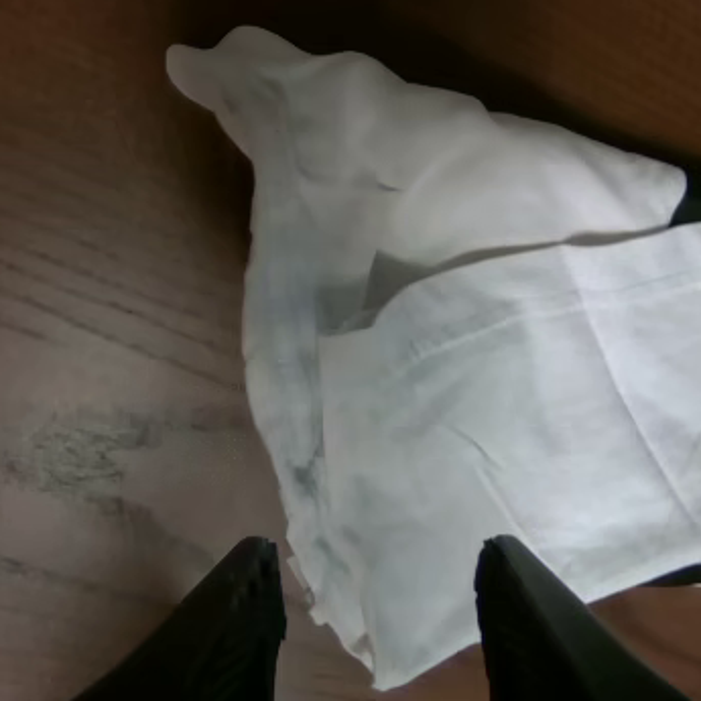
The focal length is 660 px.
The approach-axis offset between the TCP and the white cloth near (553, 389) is 10.8 cm.
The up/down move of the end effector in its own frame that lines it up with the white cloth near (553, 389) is 3.4 cm down.
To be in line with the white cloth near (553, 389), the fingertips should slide 5.5 cm to the right.
